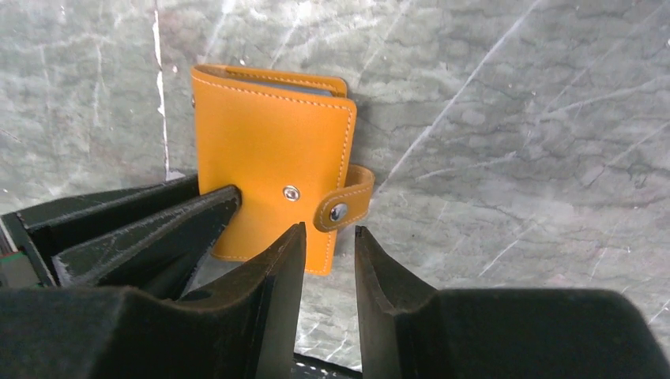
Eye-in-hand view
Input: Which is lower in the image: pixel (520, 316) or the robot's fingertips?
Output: Pixel (520, 316).
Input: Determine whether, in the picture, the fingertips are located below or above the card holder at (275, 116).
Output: Below.
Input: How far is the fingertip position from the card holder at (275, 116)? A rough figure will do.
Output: 0.06 m.
